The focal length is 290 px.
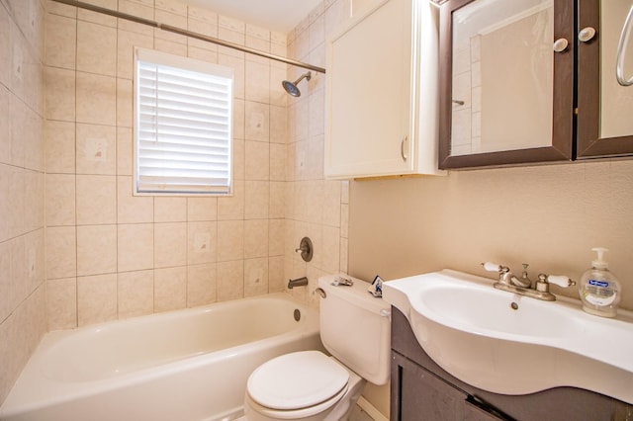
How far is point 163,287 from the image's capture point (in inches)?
77.4

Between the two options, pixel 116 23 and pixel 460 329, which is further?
pixel 116 23

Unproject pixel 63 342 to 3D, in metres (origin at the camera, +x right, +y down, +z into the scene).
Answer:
(-1.37, 0.72, 1.58)

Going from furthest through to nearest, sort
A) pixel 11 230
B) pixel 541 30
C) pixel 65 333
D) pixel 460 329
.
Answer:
1. pixel 65 333
2. pixel 11 230
3. pixel 541 30
4. pixel 460 329

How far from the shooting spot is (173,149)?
2006 mm

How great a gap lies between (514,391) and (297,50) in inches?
93.2

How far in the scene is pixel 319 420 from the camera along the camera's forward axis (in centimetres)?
111

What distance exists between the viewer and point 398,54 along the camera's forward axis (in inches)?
42.9

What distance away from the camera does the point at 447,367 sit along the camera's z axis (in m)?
0.75

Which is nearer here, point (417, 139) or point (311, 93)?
point (417, 139)

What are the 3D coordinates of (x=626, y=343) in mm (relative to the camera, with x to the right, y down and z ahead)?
(619, 266, 578)

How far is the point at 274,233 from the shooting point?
7.82 feet

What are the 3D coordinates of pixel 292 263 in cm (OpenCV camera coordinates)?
(-19, 42, 231)

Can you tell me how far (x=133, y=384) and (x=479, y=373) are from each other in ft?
4.37

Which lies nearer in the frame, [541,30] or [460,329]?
[460,329]

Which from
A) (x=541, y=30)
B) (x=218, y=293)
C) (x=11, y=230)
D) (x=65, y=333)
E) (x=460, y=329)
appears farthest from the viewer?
(x=218, y=293)

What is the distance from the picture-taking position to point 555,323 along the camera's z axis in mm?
757

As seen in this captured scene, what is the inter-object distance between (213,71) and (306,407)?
2.12 meters

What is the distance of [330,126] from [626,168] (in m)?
1.06

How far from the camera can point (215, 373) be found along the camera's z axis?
4.57 ft

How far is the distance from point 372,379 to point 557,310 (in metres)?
0.76

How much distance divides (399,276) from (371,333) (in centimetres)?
31

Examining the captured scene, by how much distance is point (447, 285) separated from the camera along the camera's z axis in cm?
97
